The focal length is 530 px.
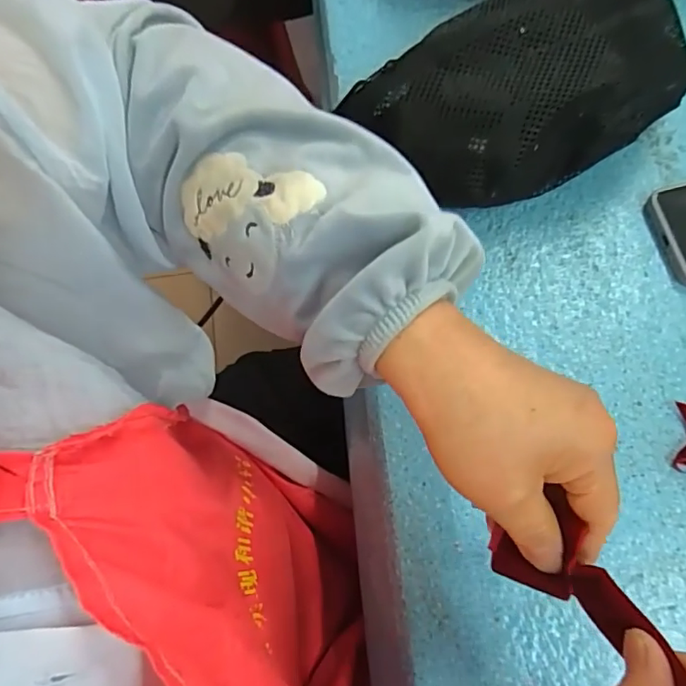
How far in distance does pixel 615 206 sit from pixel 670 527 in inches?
9.08

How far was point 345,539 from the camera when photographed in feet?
1.47

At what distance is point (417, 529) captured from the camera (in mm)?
324

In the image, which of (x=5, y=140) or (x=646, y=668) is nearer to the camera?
(x=646, y=668)

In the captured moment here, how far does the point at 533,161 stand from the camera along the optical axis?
0.34 m

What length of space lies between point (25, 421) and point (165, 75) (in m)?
0.16

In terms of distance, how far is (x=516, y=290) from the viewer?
14.77 inches

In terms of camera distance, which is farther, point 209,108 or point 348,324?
point 209,108

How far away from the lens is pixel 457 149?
341mm

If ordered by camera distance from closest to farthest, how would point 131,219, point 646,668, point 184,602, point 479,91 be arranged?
point 646,668 < point 184,602 < point 131,219 < point 479,91

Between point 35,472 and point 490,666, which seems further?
point 490,666

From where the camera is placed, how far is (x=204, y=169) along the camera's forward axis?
24.4 cm

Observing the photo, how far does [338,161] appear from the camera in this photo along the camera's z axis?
0.24 metres

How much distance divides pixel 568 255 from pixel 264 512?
0.922 ft

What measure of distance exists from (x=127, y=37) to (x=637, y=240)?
33.8cm

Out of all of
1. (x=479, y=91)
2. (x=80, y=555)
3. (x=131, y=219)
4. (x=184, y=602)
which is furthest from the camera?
(x=479, y=91)

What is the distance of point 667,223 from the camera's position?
1.204 feet

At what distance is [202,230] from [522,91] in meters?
0.21

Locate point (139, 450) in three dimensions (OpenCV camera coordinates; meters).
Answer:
(-0.089, 0.049, 0.246)

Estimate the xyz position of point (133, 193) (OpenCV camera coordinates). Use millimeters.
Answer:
(-96, -68, 265)

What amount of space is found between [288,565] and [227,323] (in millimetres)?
426

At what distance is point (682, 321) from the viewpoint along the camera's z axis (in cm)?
35.3

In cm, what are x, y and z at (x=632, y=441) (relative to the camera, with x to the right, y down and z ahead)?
(19.0, 6.5, 33.0)
